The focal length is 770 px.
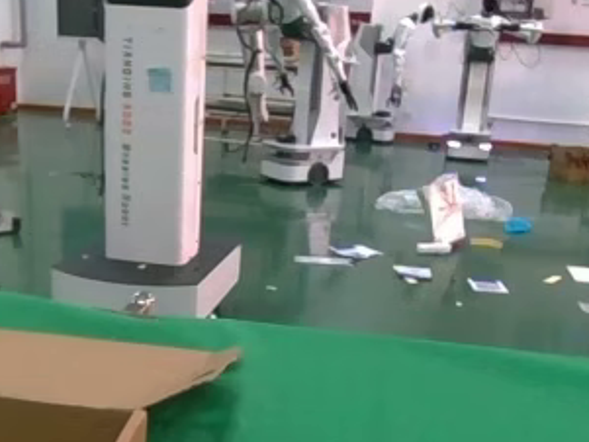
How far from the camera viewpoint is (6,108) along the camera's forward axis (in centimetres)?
729.3

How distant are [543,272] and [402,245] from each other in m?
0.757

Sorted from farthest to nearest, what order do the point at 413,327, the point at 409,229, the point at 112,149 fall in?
1. the point at 409,229
2. the point at 413,327
3. the point at 112,149

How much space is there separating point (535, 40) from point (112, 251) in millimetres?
5159

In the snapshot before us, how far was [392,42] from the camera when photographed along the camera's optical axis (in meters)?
6.872

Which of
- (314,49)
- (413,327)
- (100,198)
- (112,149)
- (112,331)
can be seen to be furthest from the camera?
(314,49)

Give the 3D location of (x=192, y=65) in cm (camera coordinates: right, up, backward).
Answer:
(-33.4, 50.1, -257.4)

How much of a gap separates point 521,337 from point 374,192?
107.36 inches

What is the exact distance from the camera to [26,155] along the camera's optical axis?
20.173 ft

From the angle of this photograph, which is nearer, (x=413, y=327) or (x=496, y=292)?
(x=413, y=327)

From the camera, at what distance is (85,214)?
14.941ft

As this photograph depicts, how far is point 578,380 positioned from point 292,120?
207.42 inches

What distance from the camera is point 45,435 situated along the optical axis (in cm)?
48.8

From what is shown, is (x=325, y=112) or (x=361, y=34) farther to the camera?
(x=361, y=34)

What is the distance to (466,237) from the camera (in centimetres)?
452.6

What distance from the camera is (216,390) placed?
632 mm

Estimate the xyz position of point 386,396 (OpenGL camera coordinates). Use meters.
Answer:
(0.078, -0.149, -0.642)

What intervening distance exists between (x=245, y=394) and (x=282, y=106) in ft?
17.989

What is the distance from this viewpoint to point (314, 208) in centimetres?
502.8

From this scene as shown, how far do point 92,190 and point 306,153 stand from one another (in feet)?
5.117

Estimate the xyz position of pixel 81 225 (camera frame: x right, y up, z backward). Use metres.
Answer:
(-1.198, -0.032, -4.302)

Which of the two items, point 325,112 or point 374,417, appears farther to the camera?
point 325,112

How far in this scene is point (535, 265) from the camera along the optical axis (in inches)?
159.36
